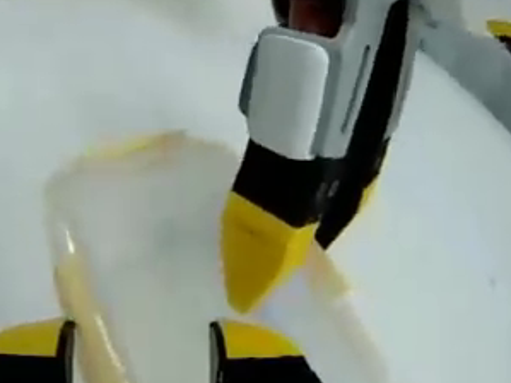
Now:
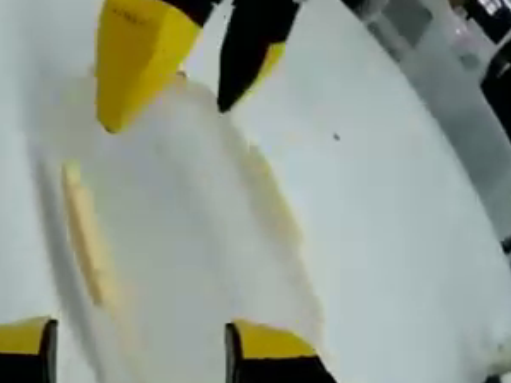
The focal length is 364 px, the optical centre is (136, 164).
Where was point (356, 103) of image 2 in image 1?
hidden
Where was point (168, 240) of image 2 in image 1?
[207, 313]
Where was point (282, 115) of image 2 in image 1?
hidden
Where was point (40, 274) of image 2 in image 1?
hidden
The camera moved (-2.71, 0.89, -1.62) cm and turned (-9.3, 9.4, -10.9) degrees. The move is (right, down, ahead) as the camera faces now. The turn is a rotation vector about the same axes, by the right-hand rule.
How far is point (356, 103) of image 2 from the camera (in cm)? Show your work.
In image 1: hidden, so can't triangulate
Estimated depth ≈ 47.9 cm
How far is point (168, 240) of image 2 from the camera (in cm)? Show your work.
In image 1: (207, 313)
Lens distortion: too large to triangulate
Estimated depth ≈ 23.5 cm
